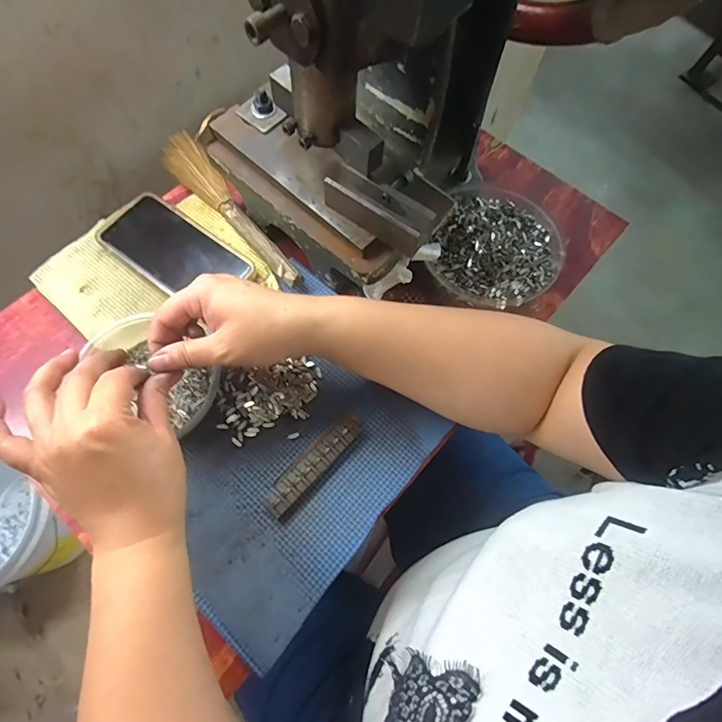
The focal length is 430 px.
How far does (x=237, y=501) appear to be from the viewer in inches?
13.85

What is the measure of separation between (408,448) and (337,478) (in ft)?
0.221

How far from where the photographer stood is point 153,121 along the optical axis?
0.559m

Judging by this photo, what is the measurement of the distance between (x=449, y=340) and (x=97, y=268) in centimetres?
35.7

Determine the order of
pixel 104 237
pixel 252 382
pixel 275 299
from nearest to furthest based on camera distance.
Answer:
1. pixel 275 299
2. pixel 252 382
3. pixel 104 237

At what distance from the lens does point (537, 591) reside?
23.1cm

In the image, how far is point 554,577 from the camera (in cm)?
22.9

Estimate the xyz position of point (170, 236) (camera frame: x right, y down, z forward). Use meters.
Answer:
(-0.192, -0.125, 0.429)

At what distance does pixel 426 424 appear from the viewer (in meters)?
0.388

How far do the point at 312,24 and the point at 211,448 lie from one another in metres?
0.309

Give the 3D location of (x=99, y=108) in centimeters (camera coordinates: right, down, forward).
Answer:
(-30.9, -29.7, 50.7)

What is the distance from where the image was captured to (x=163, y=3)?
467 millimetres

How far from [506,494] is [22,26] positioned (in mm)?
693

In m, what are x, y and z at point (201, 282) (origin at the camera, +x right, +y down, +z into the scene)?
(-0.111, -0.054, 0.296)

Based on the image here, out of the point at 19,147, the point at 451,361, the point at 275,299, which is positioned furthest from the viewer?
the point at 19,147

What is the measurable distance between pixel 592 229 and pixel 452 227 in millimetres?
175

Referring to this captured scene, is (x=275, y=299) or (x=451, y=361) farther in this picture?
(x=451, y=361)

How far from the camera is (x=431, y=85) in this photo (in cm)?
36.5

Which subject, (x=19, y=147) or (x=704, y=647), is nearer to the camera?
(x=704, y=647)

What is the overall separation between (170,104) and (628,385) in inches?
23.97

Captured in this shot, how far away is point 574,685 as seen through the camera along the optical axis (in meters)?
0.197

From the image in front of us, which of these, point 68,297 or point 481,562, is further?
point 68,297

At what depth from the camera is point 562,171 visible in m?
1.645
